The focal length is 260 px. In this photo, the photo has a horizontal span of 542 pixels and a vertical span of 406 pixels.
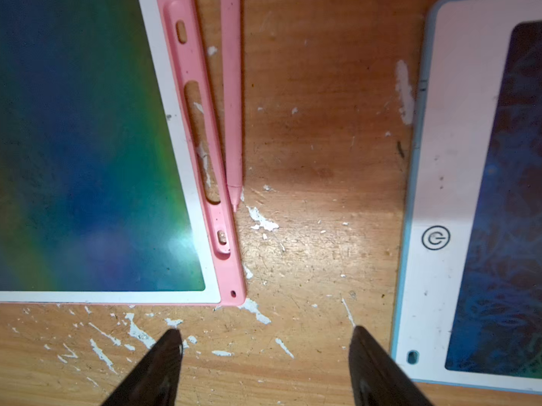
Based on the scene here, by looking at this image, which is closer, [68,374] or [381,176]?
[381,176]

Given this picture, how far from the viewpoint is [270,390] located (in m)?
0.190

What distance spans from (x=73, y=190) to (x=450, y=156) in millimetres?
207

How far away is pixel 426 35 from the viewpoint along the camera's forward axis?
104 mm

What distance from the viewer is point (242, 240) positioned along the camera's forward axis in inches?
6.01

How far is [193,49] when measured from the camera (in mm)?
120

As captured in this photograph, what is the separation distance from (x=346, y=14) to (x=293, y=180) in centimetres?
7.2

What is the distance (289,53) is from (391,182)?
7.6 centimetres

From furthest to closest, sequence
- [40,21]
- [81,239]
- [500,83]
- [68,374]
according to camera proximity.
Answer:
[68,374] > [81,239] > [40,21] > [500,83]

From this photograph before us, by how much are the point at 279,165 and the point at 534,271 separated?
0.136 metres

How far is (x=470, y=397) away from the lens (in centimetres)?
16.4

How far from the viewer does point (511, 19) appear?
0.097 metres

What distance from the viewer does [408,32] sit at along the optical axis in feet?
0.349

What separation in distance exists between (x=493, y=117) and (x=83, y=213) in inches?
8.77

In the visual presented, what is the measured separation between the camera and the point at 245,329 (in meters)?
0.175

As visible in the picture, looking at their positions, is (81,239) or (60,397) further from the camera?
(60,397)

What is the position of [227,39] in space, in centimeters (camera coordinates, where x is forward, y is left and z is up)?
(11.7, 2.0, 7.0)

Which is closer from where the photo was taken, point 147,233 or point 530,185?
point 530,185

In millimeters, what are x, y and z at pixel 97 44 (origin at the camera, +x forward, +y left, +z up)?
(125, 87, 74)

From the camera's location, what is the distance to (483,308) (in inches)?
5.45

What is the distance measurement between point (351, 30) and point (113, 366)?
274mm

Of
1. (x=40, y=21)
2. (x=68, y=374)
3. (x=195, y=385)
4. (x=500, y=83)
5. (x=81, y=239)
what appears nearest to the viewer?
(x=500, y=83)

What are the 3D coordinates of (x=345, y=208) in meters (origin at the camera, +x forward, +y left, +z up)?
(0.136, -0.040, -0.003)
